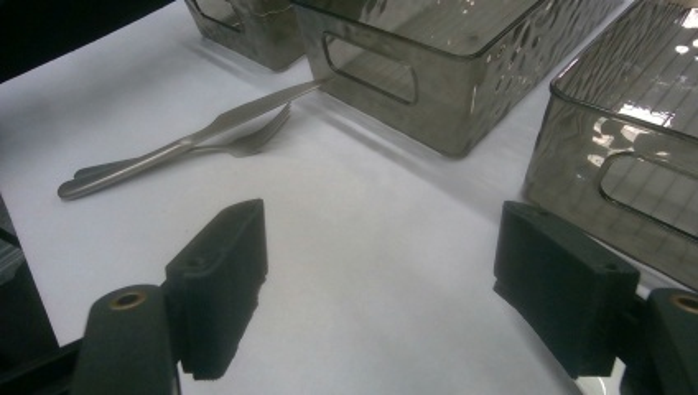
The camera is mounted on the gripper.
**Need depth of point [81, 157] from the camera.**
I'd say 30.5 centimetres.

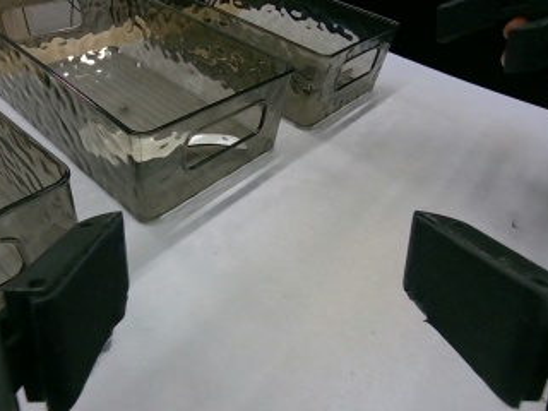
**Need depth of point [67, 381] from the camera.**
I'd say 6.4 centimetres.

